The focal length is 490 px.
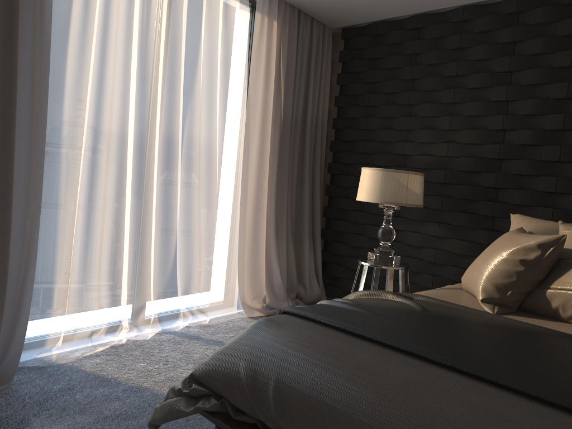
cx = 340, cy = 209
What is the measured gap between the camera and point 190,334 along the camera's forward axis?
3308 mm

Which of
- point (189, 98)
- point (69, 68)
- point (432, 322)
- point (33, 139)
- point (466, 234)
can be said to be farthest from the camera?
point (466, 234)

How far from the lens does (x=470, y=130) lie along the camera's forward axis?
351 centimetres

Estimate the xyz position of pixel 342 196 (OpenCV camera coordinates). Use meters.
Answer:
(0.02, -0.12, 4.35)

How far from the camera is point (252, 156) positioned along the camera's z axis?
3.77 meters

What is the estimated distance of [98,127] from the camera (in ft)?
9.02

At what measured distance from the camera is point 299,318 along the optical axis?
1905 mm

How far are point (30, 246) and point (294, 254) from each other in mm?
2054

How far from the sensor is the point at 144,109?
9.75ft

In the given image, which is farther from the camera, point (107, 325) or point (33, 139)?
point (107, 325)

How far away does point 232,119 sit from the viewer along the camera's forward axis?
11.7ft

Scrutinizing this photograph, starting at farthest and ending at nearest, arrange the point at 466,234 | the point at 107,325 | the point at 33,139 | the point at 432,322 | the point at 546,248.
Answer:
1. the point at 466,234
2. the point at 107,325
3. the point at 33,139
4. the point at 546,248
5. the point at 432,322

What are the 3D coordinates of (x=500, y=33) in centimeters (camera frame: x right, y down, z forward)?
(111, -122, 340)

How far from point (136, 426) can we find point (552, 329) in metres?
1.73

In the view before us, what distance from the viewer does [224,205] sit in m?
3.66

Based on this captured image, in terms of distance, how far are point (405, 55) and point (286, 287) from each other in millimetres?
2149

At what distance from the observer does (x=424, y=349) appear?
154 cm

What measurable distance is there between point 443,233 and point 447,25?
1.55 m

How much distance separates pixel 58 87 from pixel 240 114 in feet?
4.38

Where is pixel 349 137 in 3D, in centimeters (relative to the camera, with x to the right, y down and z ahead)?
(8, -62, 427)

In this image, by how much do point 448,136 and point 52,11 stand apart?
8.51 ft

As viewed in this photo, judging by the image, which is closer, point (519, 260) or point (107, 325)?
point (519, 260)

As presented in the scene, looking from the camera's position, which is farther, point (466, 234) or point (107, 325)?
point (466, 234)
